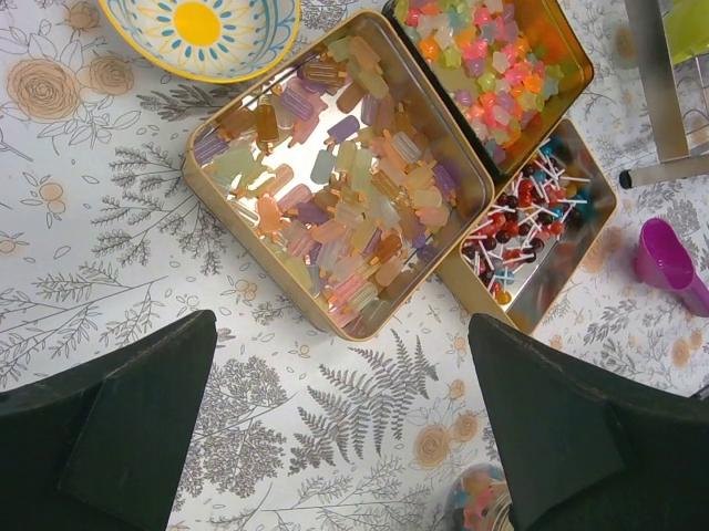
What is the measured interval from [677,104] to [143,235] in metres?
0.523

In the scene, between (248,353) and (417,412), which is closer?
(248,353)

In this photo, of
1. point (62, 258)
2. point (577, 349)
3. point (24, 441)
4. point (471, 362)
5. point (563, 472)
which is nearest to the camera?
point (24, 441)

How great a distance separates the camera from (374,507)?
37.6 centimetres

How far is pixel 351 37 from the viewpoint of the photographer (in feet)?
1.125

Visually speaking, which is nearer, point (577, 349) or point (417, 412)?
point (417, 412)

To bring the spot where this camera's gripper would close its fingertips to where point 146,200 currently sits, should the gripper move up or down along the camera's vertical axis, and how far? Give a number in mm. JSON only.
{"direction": "up", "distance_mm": 66}

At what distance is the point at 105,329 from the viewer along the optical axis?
289mm

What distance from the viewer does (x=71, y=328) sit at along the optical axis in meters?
0.281

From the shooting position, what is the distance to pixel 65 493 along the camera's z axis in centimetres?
7.1

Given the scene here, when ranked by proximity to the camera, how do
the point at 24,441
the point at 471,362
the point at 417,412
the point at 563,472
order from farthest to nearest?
the point at 471,362 > the point at 417,412 > the point at 563,472 > the point at 24,441

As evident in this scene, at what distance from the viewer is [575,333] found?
48.5 cm

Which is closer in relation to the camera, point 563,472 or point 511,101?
point 563,472

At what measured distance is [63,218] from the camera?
279mm

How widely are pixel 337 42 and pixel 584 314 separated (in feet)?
1.288

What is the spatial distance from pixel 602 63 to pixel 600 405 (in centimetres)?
56.9

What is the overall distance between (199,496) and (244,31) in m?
0.341

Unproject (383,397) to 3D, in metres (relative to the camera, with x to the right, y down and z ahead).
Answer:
(0.033, 0.112, 0.380)

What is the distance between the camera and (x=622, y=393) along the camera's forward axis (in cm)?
7.9

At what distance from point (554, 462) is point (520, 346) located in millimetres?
28

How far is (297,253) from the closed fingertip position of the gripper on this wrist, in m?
0.185

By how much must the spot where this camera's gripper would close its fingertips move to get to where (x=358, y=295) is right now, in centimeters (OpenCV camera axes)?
(1.2, 0.3, 20.4)

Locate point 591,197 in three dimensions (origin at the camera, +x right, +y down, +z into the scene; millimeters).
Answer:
(259, -76, 455)

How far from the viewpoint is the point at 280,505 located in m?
0.340

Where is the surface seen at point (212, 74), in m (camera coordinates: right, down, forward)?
(-0.092, -0.135, 0.298)

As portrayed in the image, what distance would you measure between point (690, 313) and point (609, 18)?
0.399 m

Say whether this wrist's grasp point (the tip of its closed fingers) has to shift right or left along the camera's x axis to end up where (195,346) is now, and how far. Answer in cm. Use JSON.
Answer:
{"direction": "left", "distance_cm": 4.4}
